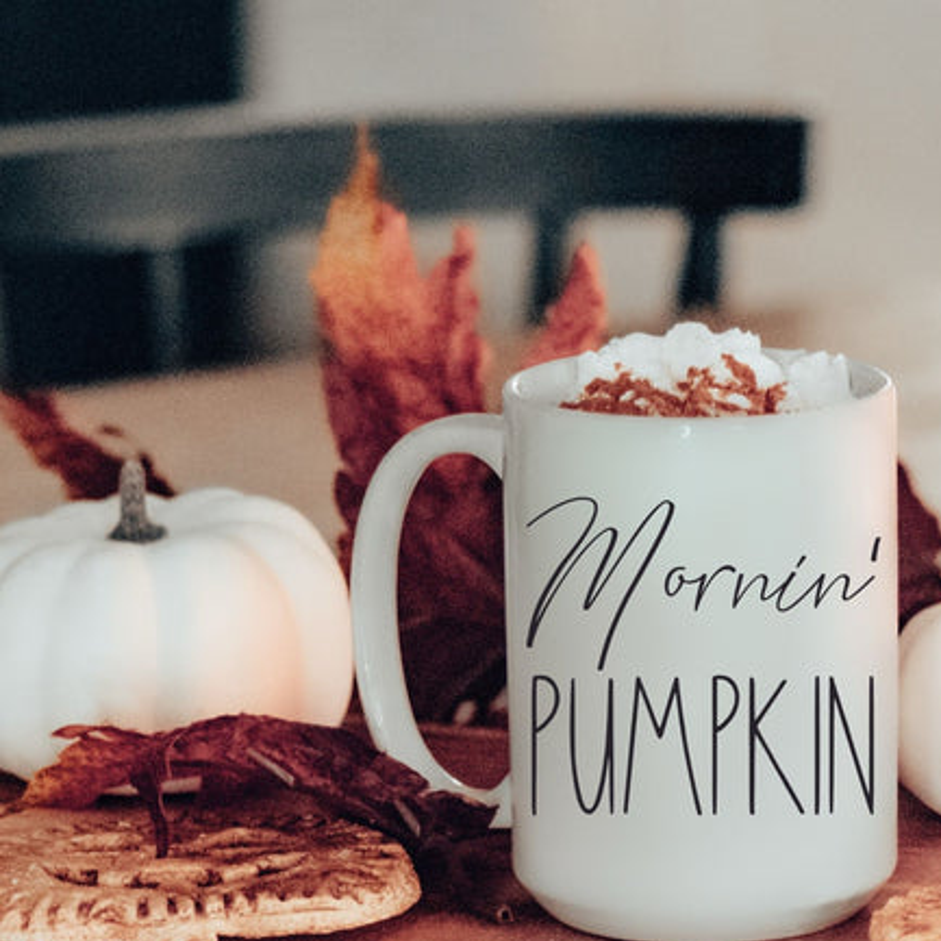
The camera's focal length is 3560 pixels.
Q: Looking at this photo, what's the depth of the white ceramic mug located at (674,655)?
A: Around 752 mm.
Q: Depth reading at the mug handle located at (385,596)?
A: Around 814 mm.
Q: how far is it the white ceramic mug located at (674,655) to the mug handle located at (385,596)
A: Around 91 mm.
